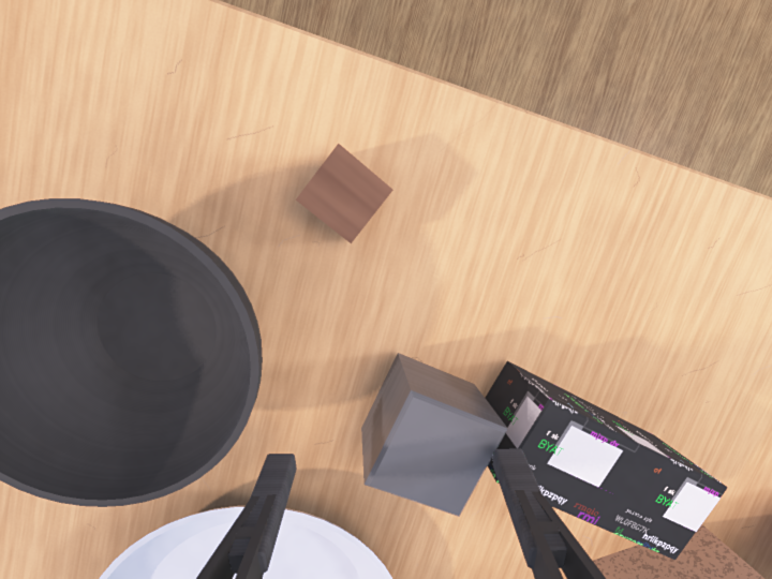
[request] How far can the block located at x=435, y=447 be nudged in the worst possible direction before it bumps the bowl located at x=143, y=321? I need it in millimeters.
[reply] 47
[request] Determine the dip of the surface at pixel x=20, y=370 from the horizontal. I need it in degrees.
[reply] 57
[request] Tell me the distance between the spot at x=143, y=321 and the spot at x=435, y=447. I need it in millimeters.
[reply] 126
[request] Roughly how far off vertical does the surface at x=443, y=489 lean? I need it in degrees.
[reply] 90
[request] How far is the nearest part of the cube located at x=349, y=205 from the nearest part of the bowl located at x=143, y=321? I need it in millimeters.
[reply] 32
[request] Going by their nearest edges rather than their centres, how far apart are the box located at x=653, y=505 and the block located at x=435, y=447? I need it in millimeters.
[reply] 7
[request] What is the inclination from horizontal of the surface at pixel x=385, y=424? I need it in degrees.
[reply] 90
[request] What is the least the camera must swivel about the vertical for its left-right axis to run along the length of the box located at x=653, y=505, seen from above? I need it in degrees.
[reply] 28
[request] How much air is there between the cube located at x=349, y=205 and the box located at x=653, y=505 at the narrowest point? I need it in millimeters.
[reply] 91
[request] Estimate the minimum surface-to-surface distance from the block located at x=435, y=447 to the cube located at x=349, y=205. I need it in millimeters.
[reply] 54
